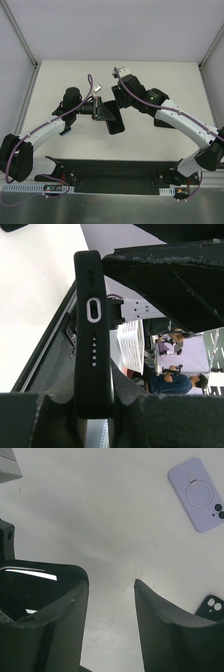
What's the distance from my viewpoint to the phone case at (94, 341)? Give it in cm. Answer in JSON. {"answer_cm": 6.7}
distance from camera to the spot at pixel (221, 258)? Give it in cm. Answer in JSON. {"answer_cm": 8.2}
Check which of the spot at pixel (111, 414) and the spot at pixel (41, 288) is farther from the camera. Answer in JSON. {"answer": "spot at pixel (41, 288)"}
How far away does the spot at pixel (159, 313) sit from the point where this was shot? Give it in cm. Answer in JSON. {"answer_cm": 47.1}
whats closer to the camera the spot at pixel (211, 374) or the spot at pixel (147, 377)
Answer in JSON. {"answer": "spot at pixel (147, 377)"}
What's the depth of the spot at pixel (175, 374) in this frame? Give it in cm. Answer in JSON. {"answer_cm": 298.9}
